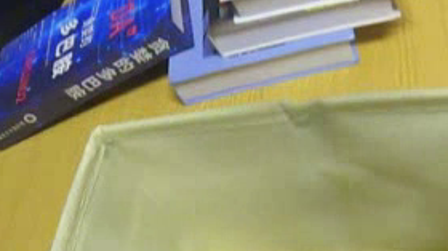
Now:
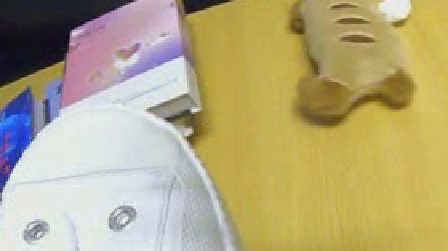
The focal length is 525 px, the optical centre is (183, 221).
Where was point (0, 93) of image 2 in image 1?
out of view
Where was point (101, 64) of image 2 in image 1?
out of view
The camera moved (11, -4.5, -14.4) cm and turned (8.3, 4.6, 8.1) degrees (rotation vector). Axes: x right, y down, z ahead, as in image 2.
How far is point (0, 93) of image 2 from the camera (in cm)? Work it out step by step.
Same point in image 1: out of view, so can't triangulate
Depth by eye ≈ 91.6 cm
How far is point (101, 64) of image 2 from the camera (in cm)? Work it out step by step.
Same point in image 1: out of view, so can't triangulate
Depth by eye ≈ 59.3 cm
